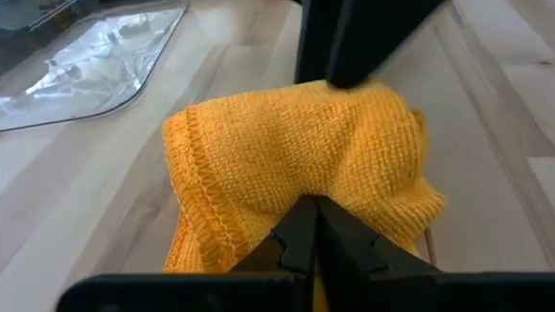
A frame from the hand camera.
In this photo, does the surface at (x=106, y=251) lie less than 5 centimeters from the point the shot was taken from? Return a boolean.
False
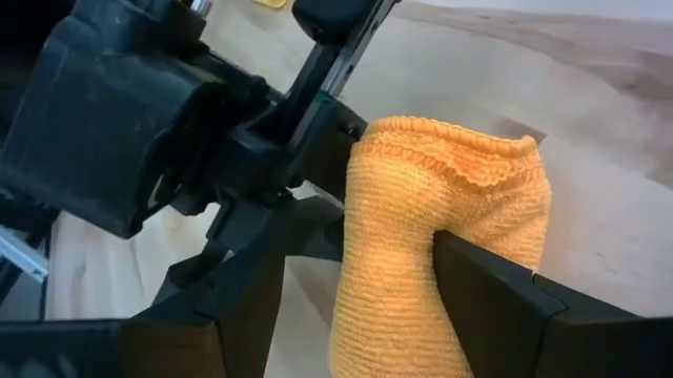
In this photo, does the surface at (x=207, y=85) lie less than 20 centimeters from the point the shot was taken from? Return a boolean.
True
